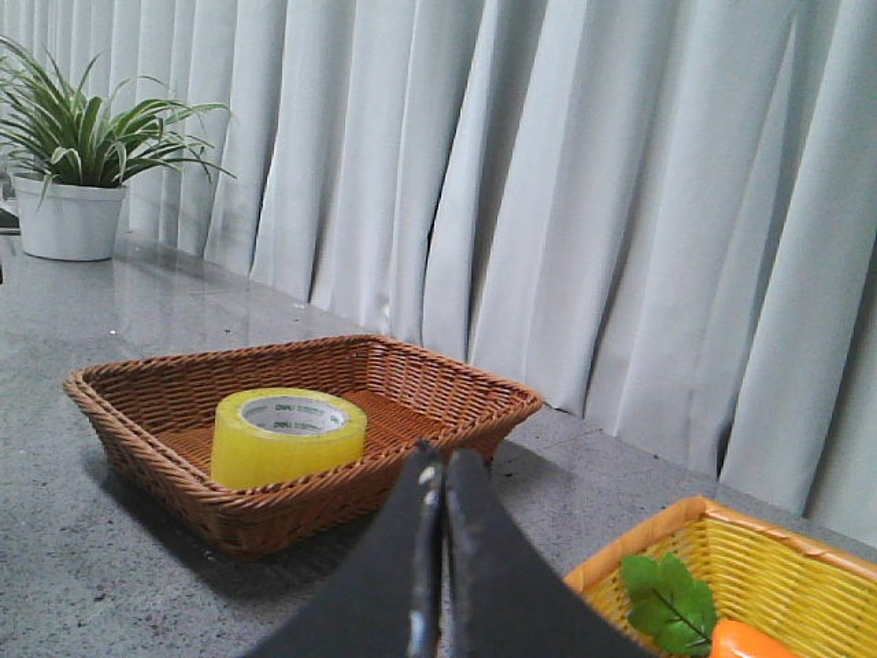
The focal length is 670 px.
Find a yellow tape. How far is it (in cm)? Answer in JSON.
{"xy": [276, 435], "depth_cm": 45.7}
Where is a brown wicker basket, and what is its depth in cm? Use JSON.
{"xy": [151, 407], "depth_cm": 55.0}
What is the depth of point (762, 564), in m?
0.425
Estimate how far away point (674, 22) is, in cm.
68.6
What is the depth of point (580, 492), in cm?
59.3
